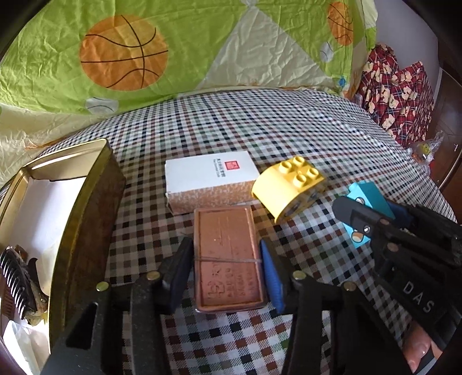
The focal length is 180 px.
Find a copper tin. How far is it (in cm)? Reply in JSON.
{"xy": [227, 287], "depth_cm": 9.3}
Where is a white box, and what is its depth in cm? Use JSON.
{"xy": [212, 180], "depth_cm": 13.3}
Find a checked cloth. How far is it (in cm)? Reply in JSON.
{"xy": [278, 125], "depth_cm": 24.4}
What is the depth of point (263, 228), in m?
0.136
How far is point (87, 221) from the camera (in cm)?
9.5
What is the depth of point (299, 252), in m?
0.122
